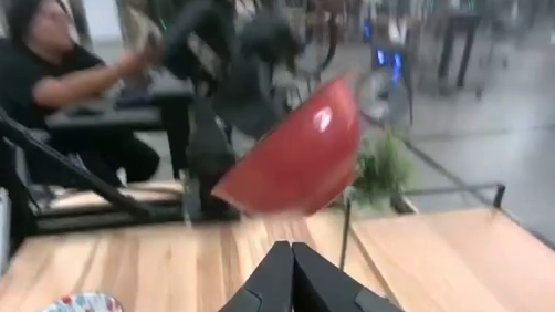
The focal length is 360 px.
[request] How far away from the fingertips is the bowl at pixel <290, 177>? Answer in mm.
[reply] 100
